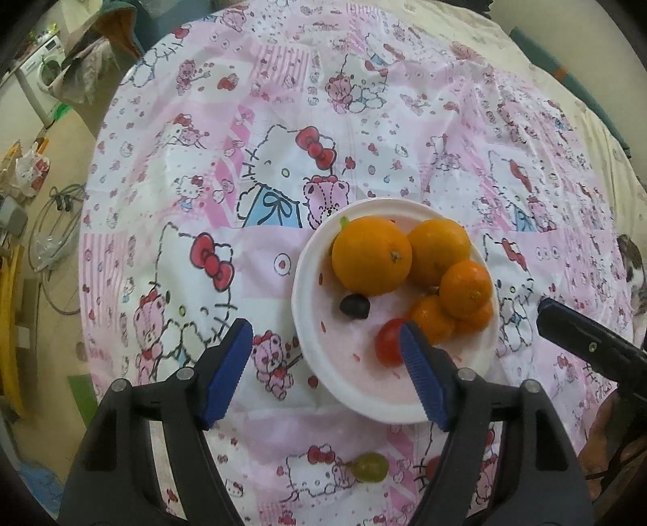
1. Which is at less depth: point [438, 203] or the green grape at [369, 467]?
the green grape at [369, 467]
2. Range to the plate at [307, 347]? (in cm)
16.1 cm
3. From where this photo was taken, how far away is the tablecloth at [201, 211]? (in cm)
18.9 cm
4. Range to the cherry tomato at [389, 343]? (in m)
0.177 m
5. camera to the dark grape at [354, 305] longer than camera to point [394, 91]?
no
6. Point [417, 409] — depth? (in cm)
15.9 cm
